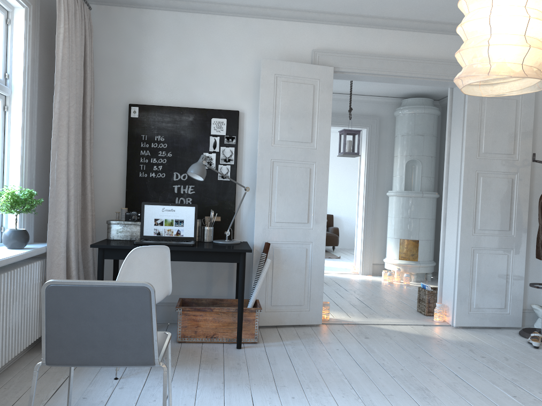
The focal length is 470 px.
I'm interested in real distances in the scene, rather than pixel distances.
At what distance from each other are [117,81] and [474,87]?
3.14 meters

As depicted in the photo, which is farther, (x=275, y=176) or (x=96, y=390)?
(x=275, y=176)

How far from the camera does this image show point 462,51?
1755 mm

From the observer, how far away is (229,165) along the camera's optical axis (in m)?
4.20

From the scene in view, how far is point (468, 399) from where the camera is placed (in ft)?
9.15

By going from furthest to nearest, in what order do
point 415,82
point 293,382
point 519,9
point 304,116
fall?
point 415,82 → point 304,116 → point 293,382 → point 519,9

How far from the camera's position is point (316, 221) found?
4.26 metres

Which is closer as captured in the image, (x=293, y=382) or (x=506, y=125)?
(x=293, y=382)

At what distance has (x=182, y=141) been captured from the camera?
416 cm

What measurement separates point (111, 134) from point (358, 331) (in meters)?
2.77

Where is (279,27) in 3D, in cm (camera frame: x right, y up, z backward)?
(8, 158, -429)

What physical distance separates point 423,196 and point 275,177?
11.6 ft

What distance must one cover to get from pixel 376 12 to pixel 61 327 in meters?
3.63

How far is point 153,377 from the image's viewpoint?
2922 mm

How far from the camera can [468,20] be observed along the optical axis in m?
1.72

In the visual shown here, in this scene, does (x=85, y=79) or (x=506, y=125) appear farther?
(x=506, y=125)

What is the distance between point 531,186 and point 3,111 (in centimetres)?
453

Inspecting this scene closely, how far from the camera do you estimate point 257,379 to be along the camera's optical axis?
298 cm

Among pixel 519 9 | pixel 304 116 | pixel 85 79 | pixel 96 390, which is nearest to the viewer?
pixel 519 9

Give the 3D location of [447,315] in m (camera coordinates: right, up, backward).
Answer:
(1.72, -1.10, -4.59)

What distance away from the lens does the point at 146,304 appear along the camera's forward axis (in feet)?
6.09

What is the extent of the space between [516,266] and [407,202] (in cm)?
261

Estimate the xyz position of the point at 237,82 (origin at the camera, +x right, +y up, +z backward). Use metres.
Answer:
(-0.30, 1.08, -4.26)
